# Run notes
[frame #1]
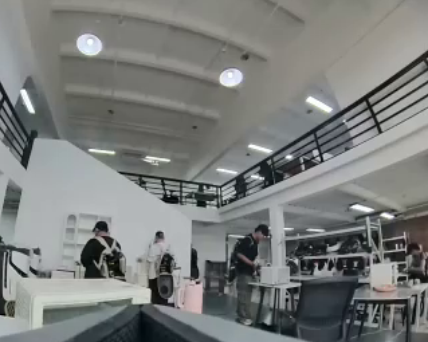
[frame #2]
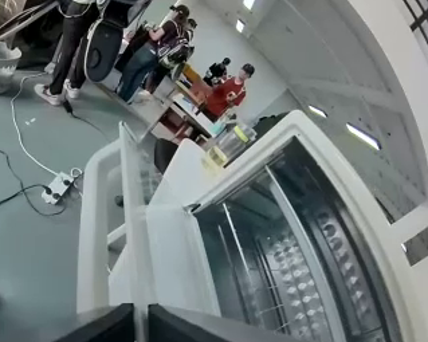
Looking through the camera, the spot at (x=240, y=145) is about 2 ft away.
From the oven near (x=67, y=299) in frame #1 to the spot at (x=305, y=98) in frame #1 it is 24 ft.
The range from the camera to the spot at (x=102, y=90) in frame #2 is 7 ft.
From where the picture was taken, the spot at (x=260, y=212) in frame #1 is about 19 ft away.
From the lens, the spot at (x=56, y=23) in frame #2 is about 4 ft away.
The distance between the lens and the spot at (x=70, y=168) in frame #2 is 3 ft.
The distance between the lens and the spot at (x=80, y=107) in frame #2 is 5 ft.
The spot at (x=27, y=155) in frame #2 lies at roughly 3 ft from the camera.
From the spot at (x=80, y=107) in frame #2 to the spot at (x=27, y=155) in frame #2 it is 3 ft.
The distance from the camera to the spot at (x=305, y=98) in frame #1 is 21 ft.
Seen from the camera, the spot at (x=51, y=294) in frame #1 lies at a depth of 1 ft.
